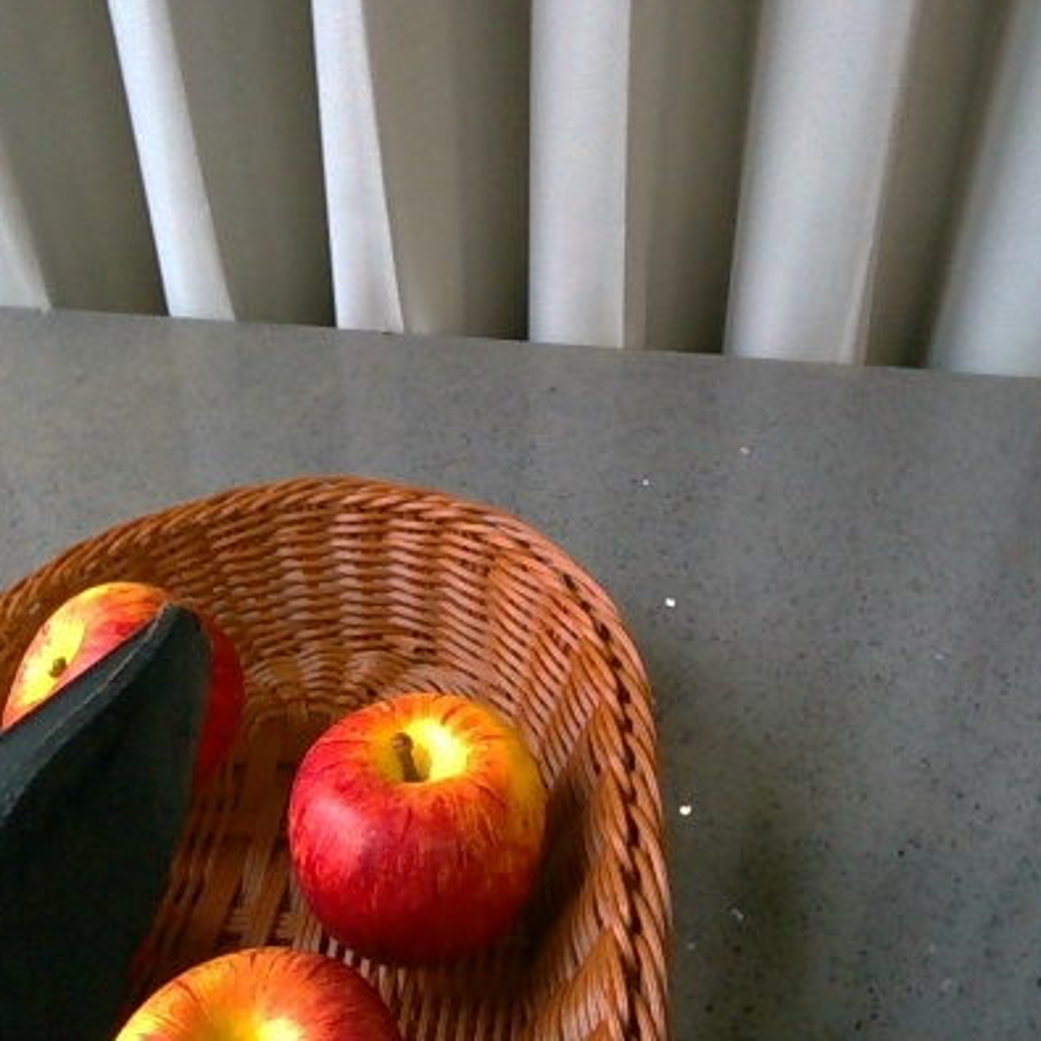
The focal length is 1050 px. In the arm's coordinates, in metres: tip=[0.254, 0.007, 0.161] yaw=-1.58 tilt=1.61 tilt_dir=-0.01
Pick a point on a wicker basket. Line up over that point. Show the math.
Wicker basket: at (615, 699)
Where the gripper would land: below the image
Offset right in the image ≈ 0.023 m
Offset up in the image ≈ 0.168 m
Image right, in the arm's axes = (cos(yaw), sin(yaw)) = (cos(-1.58), sin(-1.58)) = (-0.009, -1.000)
Image up, in the arm's axes = (-sin(yaw), cos(yaw)) = (1.000, -0.009)
Move = offset right × image right + offset up × image up = 0.023 × (-0.009, -1.000) + 0.168 × (1.000, -0.009) = (0.168, -0.025) m
New position = tip + move = (0.254, 0.007) + (0.168, -0.025) = (0.422, -0.018) m
Distance to move = √(0.168² + (-0.025)²) = 0.170 m
Lined up before moving (within 0.02 m)? 0.170 ≥ 0.02, so no
